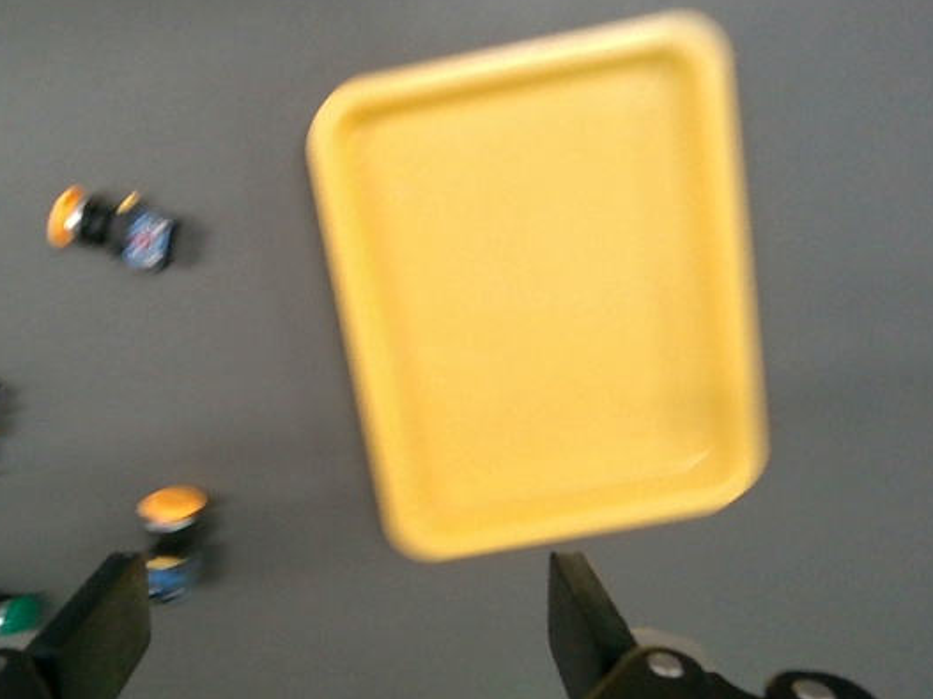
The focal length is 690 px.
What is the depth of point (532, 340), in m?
0.493
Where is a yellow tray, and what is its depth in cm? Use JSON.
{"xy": [530, 204], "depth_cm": 47.2}
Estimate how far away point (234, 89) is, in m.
0.461
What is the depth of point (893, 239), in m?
0.476
